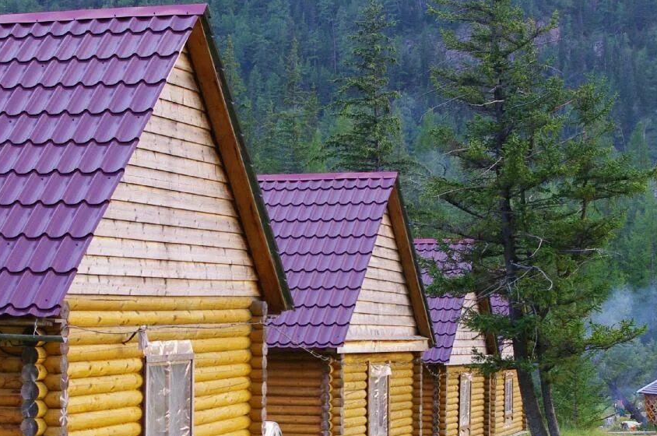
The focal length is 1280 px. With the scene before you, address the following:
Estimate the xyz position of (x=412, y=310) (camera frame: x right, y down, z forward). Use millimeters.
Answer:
(1710, 1900, 26380)

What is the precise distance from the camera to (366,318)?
23202mm

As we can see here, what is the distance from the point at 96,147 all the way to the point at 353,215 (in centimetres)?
1208

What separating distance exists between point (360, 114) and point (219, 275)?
32966mm

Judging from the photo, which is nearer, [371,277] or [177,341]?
[177,341]

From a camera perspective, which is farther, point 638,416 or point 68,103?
point 638,416

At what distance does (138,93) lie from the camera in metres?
12.6

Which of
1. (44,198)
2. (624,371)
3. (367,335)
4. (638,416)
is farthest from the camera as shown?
(624,371)

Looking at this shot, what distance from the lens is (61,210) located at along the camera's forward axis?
11410 mm

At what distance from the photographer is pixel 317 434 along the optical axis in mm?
21987

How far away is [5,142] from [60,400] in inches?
112

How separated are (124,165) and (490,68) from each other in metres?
16.7

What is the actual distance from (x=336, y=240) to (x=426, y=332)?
4713 millimetres

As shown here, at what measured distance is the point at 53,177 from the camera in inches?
463

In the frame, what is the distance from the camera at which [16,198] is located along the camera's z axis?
38.0 feet

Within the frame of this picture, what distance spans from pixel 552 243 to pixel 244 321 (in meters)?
12.7

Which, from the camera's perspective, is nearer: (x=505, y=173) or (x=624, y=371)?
(x=505, y=173)

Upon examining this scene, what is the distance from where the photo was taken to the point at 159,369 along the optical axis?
13.1 meters

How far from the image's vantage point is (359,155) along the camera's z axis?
4668 cm

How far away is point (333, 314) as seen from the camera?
2203 centimetres

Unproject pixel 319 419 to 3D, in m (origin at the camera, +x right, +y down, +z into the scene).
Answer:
(-0.15, 3.48, 22.01)

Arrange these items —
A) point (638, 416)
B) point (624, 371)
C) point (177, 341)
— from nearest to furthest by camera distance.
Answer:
point (177, 341) → point (638, 416) → point (624, 371)

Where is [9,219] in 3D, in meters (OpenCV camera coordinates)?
(-2.88, 0.01, 11.45)
